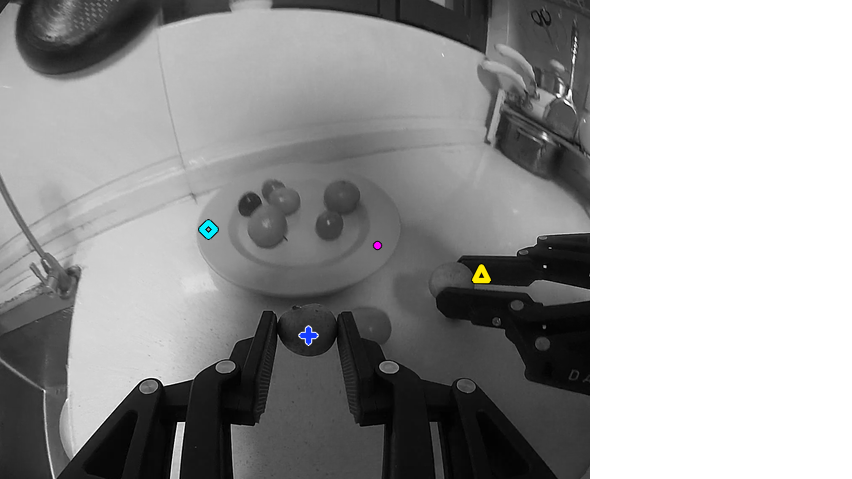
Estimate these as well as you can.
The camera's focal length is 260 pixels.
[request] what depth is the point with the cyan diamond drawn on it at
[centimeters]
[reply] 26.2 cm
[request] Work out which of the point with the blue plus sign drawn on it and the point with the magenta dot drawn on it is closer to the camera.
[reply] The point with the blue plus sign drawn on it
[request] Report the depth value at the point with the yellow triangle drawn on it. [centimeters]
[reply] 12.8 cm
